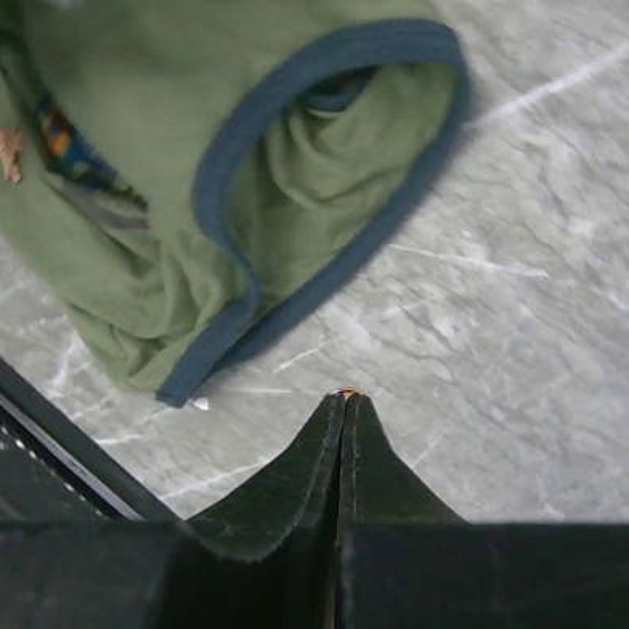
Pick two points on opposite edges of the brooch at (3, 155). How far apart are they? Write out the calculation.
True size: about 2.5 cm
Opposite edges: (3, 129), (3, 178)
Size in the image = 178 - 129 = 49 px
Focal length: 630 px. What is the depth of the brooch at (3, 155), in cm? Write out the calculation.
Depth = focal length * true size / size in the image = 630 * 2.5 / 49 = 32.1 cm
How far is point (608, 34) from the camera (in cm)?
29.1
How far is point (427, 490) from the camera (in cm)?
9.0
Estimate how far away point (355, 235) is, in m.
0.323
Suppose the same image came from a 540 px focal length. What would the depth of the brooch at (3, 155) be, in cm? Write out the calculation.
Depth = focal length * true size / size in the image = 540 * 2.5 / 49 = 27.6 cm
